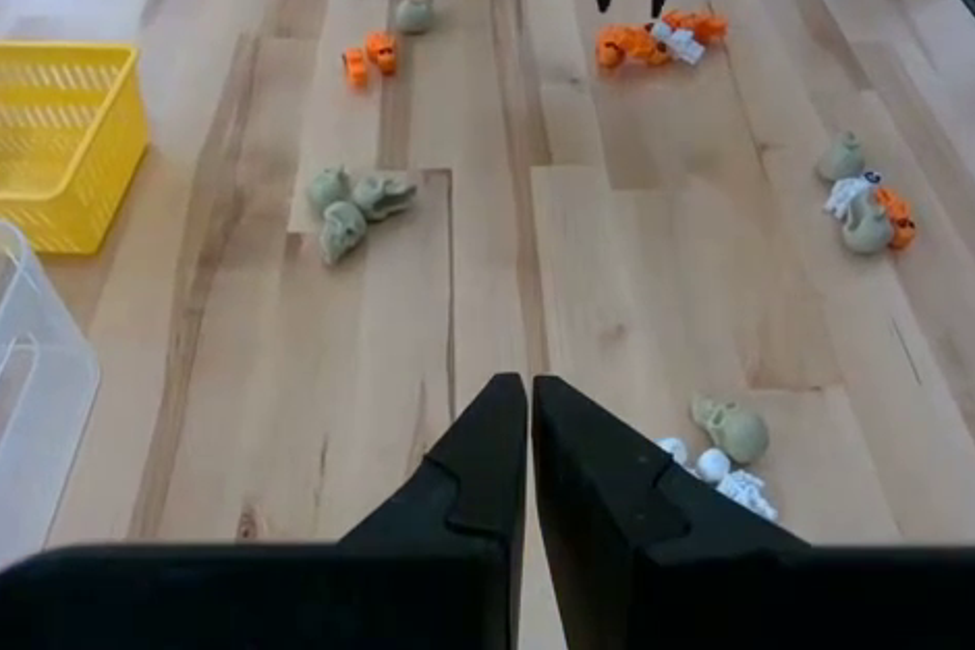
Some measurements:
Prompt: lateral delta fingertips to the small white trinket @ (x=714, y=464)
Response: 88 millimetres right

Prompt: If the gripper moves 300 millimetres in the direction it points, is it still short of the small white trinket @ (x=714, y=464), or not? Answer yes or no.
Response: No

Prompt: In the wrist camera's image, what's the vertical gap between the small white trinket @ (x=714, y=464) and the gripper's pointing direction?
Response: 103 millimetres down

